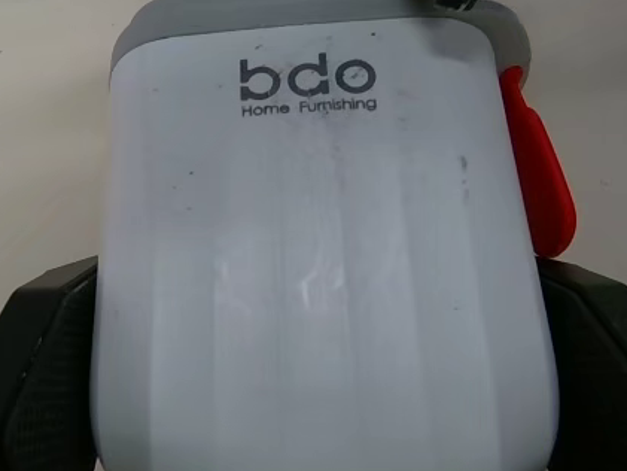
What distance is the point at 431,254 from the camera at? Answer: 73 millimetres.
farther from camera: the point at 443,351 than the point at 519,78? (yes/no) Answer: No.
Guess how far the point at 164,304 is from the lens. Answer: 72 millimetres.
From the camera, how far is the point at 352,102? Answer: 84 millimetres.
